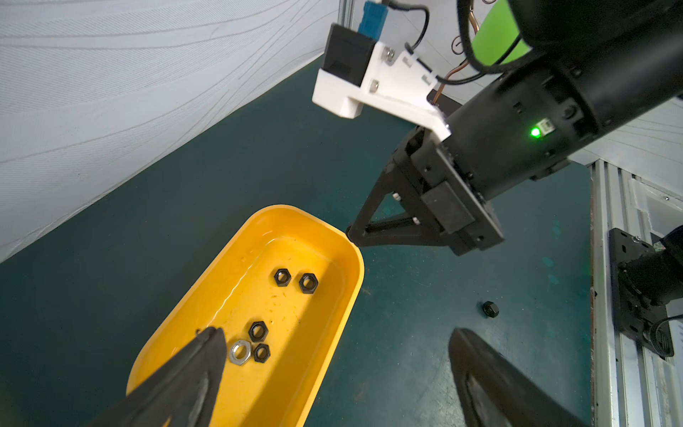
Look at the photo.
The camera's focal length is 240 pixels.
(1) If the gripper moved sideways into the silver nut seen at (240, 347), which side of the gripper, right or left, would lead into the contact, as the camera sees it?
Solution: Left
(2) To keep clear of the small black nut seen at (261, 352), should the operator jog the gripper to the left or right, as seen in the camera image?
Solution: Right
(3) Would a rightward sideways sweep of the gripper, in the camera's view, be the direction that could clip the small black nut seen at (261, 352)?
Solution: No
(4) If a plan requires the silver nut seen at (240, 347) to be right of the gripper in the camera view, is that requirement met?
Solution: No
